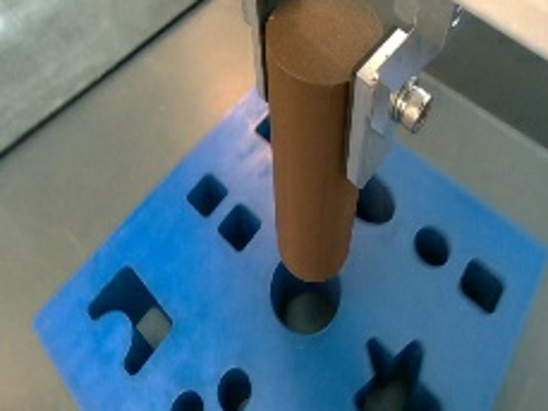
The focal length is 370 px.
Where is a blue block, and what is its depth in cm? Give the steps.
Pixel: (199, 364)
Endpoints: (91, 255), (492, 408)
Apparent span = √((492 - 91)² + (408 - 255)²) = 429 px
True span ≈ 24.7 cm
Distance from the camera = focal length · true span / apparent span = 370 · 24.7 / 429 = 21.3 cm
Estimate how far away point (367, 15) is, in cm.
13.0
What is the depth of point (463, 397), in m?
0.194
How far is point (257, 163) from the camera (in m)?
0.272
